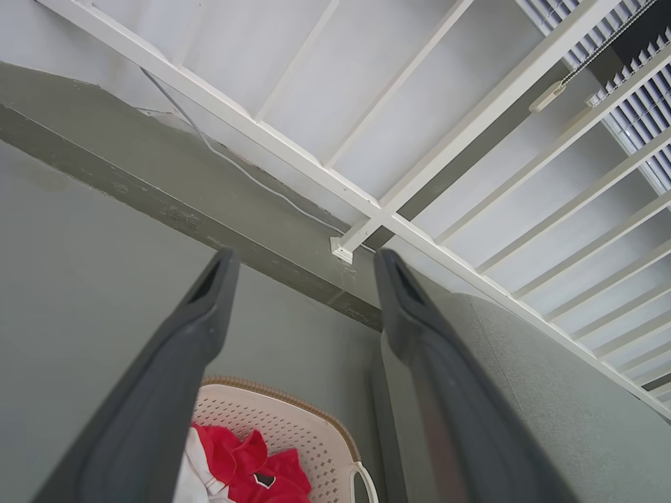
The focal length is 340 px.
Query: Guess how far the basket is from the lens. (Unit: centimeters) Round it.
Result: 52 cm
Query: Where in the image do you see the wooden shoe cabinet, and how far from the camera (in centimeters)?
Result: wooden shoe cabinet not visible
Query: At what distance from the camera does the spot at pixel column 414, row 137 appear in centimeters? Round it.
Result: 104 cm
